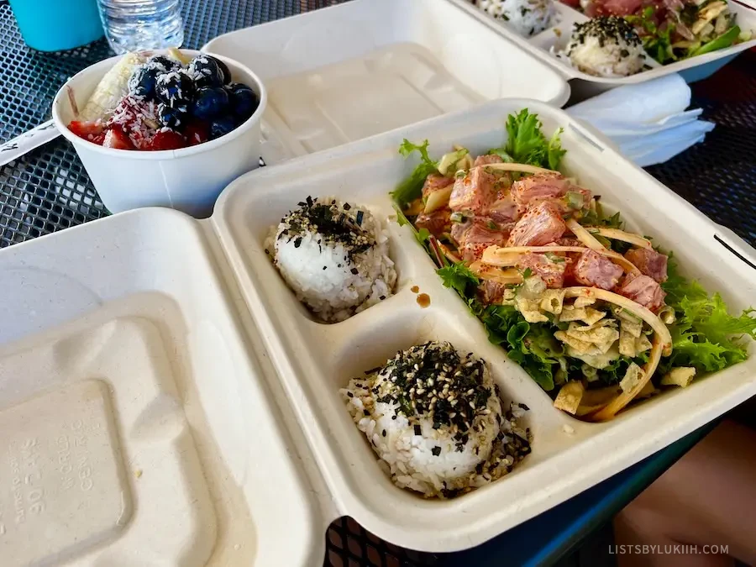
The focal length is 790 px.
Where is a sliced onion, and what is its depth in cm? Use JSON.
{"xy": [512, 250], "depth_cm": 38.4}
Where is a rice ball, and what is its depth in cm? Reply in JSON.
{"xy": [436, 420], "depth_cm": 33.4}
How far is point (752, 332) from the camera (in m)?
0.352
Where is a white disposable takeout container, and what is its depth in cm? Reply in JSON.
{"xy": [163, 167], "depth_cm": 39.6}
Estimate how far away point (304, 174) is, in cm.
42.7
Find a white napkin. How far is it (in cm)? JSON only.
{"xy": [646, 119], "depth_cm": 51.2}
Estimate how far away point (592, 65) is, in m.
0.544
